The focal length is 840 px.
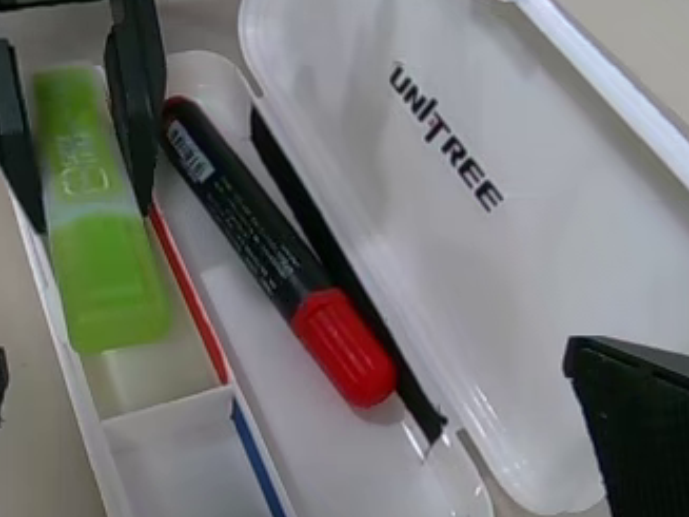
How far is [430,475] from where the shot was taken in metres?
0.22

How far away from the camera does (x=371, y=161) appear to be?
25.1 cm

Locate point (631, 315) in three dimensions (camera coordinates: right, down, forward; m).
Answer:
(0.058, 0.012, 0.180)

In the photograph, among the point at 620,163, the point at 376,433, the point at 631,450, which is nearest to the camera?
the point at 631,450

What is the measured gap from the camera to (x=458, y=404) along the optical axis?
0.733 feet

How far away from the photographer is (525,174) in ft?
0.66

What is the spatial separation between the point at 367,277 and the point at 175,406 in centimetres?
6.9

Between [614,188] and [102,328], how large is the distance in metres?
0.13

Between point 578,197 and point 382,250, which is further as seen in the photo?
point 382,250

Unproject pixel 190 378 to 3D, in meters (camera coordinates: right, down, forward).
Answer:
(-0.044, 0.034, 0.232)

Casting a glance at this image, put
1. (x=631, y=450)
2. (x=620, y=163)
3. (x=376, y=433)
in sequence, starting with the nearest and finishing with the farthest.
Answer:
(x=631, y=450)
(x=620, y=163)
(x=376, y=433)

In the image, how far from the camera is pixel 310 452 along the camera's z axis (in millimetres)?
221

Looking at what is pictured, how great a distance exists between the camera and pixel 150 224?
10.29 inches

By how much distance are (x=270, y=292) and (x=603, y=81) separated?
0.360ft

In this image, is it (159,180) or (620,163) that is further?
(159,180)

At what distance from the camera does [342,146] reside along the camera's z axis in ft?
0.86

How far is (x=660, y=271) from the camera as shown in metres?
0.17

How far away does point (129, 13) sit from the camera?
228 millimetres

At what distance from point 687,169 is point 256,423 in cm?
12.2

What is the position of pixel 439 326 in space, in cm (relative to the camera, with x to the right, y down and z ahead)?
(2.5, 1.9, 23.3)

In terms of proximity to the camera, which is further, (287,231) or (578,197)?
(287,231)

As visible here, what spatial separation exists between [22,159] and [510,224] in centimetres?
13.1

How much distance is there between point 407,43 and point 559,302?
83 millimetres
